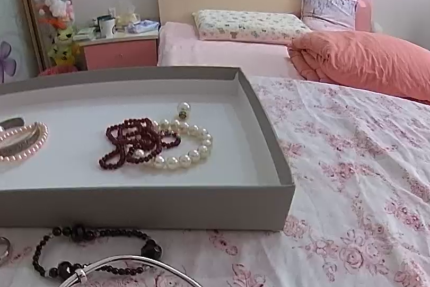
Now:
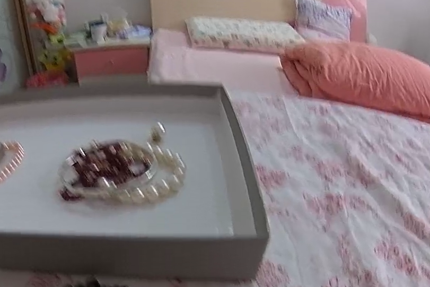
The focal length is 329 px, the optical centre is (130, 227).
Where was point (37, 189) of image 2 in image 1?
[72, 160]
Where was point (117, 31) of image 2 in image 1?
[126, 25]
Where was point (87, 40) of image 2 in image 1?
[96, 34]
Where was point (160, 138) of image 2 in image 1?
[186, 114]
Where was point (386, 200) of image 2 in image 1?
[393, 168]
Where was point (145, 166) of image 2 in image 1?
[175, 138]
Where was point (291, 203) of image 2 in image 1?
[309, 169]
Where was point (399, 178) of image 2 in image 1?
[404, 150]
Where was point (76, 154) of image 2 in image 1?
[109, 129]
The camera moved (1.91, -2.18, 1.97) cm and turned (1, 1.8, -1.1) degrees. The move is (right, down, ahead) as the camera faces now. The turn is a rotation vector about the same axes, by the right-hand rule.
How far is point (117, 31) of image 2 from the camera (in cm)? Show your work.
In image 1: (126, 25)
Lens distortion: too large to triangulate
Depth ~ 172.6 cm
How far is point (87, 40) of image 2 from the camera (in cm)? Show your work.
In image 1: (96, 34)
Lens distortion: too large to triangulate
Depth ~ 172.0 cm
